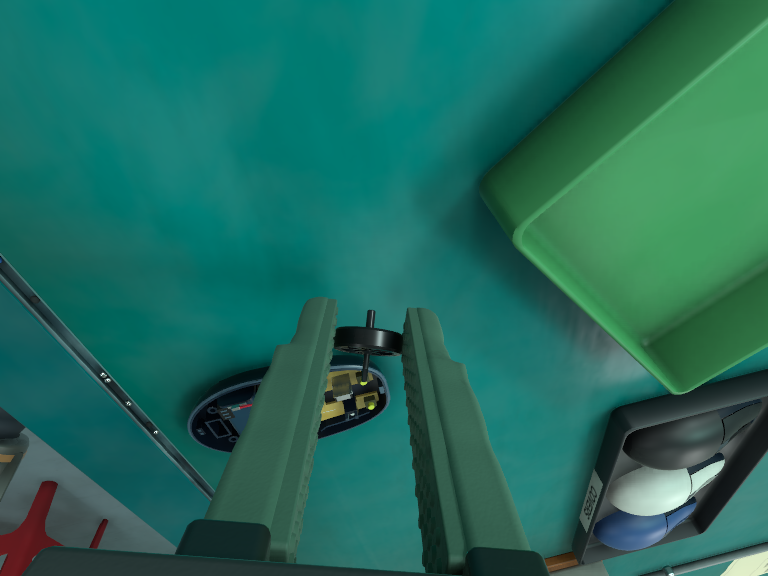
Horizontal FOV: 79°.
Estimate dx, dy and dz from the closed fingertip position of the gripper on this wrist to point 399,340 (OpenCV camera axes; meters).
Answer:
(0.010, 0.005, -0.010)

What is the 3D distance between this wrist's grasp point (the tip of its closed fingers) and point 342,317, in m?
0.06

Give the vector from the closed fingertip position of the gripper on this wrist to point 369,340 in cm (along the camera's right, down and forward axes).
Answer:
(0.0, 0.4, -1.6)

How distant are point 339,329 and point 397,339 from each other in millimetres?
20

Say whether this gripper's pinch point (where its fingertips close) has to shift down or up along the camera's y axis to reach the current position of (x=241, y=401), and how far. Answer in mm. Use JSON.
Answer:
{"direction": "down", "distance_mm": 42}

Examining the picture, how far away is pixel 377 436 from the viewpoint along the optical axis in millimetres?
296

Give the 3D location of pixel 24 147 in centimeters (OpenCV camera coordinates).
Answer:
(-11.7, -4.6, 15.0)

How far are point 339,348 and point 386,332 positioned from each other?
0.065 ft

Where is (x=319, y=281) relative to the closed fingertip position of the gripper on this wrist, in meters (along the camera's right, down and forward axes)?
(-0.024, -0.016, 0.039)

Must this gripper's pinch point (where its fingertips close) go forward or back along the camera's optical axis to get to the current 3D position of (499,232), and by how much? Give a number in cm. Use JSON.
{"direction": "forward", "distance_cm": 4.0}

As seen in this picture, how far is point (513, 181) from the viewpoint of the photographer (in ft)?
0.55

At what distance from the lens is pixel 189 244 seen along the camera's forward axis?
18.4 cm

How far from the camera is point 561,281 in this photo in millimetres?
177

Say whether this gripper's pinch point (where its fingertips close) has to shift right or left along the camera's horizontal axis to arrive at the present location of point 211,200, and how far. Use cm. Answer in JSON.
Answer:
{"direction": "left", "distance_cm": 6.0}

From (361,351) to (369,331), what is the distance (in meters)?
0.01

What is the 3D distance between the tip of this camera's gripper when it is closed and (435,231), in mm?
57

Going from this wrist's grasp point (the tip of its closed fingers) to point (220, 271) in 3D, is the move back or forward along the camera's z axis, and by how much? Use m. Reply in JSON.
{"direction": "forward", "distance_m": 0.027}

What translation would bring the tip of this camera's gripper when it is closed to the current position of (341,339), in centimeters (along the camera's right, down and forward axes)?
(-0.9, 0.4, -1.2)

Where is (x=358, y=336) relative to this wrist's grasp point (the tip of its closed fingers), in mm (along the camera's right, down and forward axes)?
(-3, 3, -15)

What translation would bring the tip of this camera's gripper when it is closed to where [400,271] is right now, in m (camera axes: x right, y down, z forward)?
(0.013, -0.021, 0.044)
